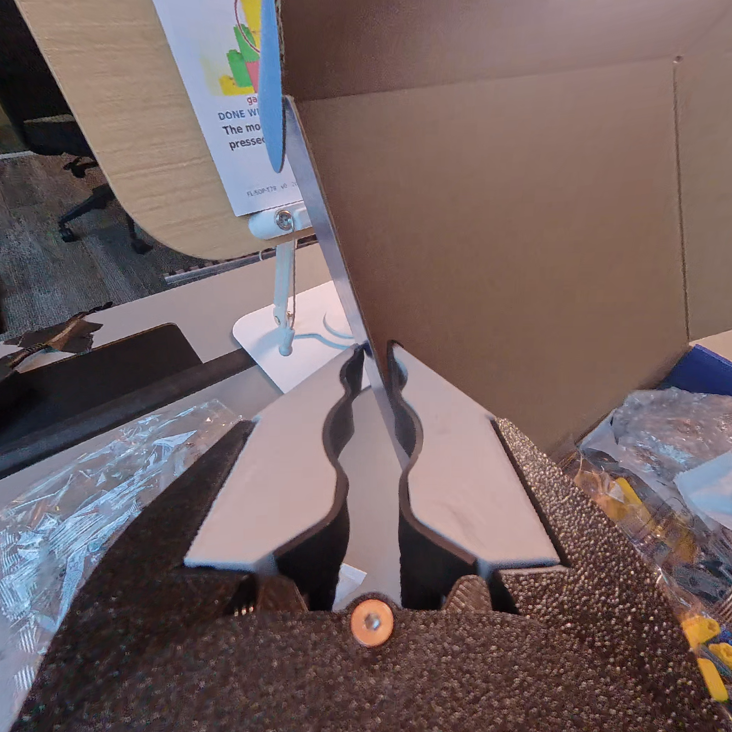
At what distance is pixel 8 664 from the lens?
0.205 metres

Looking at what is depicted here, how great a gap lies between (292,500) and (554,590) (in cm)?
5.0

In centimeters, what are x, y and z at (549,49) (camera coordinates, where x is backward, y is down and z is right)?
(-19.6, -15.9, 9.4)

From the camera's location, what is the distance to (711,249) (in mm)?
287

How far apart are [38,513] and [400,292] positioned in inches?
11.59

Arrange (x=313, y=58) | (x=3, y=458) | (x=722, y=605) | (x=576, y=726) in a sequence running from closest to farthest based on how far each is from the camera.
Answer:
(x=576, y=726) → (x=313, y=58) → (x=722, y=605) → (x=3, y=458)

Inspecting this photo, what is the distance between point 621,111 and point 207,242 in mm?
274

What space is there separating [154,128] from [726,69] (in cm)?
36.5

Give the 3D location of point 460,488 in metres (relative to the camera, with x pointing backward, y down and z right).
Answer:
(-0.076, 0.026, 0.020)

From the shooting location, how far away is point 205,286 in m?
0.478

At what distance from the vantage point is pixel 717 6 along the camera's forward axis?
8.96 inches

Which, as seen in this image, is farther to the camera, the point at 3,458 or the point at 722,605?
the point at 3,458

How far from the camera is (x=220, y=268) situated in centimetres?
180.8

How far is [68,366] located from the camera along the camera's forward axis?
1.228 ft

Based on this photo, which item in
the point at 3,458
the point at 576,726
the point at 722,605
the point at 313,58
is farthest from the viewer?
the point at 3,458

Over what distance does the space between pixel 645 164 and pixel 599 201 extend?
61 mm

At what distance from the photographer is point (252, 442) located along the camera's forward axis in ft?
0.295

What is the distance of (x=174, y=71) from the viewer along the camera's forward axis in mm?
206

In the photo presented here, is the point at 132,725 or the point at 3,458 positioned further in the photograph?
the point at 3,458

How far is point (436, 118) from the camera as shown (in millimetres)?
179

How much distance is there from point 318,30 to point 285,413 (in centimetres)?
13.3

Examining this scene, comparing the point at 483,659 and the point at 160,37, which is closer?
the point at 483,659

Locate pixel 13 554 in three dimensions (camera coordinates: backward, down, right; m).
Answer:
(-0.242, 0.124, -0.227)
